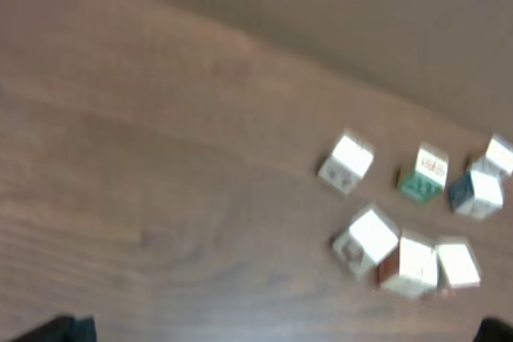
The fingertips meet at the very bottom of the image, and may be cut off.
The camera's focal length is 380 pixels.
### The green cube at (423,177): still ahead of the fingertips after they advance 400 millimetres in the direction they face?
No

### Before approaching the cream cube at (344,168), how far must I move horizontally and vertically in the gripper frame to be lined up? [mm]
Right by 59 millimetres; down by 34 millimetres

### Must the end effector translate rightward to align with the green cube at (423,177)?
Yes

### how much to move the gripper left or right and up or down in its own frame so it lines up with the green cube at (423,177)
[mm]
Right by 130 millimetres; down by 49 millimetres

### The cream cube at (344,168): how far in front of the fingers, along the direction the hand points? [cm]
Roughly 21.1 centimetres

